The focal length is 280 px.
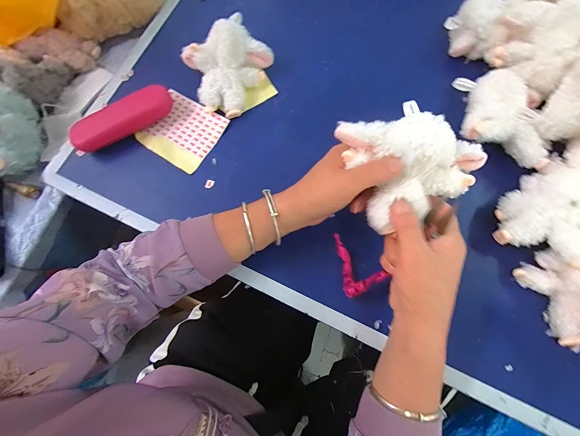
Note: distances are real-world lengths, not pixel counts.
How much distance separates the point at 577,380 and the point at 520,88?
34.4cm

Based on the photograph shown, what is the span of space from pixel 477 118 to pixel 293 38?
0.304 meters

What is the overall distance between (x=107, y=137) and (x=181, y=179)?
0.406ft

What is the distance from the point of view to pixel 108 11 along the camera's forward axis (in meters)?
0.455

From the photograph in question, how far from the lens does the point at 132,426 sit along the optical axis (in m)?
0.224

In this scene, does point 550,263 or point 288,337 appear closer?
point 550,263

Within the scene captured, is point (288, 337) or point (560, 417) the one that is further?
point (288, 337)

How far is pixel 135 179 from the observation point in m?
0.412

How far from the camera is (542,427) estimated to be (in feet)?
0.997

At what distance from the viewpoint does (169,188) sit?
406 millimetres

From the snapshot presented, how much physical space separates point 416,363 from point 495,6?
1.533ft

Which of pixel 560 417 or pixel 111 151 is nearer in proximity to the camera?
pixel 560 417

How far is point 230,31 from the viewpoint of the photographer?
40.2 cm

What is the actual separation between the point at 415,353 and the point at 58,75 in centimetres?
64.3

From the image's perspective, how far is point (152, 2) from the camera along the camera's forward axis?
0.492m

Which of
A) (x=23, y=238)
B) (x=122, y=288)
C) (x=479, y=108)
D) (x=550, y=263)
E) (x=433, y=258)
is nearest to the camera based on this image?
(x=433, y=258)

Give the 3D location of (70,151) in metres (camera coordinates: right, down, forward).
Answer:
(-0.327, -0.099, 0.423)

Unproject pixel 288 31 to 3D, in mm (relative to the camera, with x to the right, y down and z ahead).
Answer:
(-2, -309, 471)

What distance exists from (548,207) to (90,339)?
1.576 feet

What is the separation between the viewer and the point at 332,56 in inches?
17.79

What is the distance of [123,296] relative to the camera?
1.001 ft

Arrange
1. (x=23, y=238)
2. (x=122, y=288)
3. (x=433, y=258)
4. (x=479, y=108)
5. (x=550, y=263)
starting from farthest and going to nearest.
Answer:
1. (x=23, y=238)
2. (x=479, y=108)
3. (x=550, y=263)
4. (x=122, y=288)
5. (x=433, y=258)

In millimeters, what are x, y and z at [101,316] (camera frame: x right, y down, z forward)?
(-175, 91, 264)
